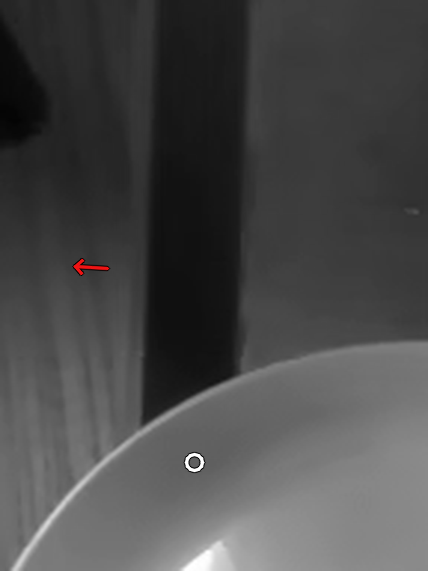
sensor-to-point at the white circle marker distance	16.2 centimeters
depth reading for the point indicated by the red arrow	22.6 centimeters
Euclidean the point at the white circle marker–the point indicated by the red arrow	7.7 centimeters
